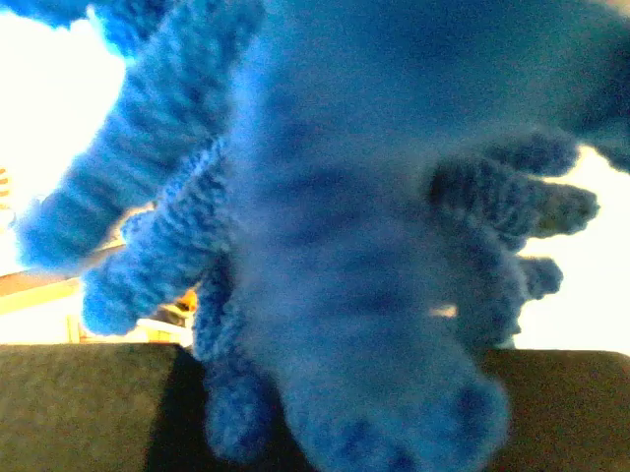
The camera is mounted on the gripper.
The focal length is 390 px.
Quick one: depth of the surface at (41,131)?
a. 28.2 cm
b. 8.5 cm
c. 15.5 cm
a.
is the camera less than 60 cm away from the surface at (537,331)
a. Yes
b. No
a.
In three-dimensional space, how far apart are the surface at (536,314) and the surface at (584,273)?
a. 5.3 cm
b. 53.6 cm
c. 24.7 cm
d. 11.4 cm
a.
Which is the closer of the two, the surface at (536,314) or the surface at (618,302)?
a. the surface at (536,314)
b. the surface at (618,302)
b.
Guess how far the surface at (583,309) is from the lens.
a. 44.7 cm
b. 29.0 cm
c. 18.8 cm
b.
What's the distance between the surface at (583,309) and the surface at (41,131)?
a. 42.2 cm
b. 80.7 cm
a.
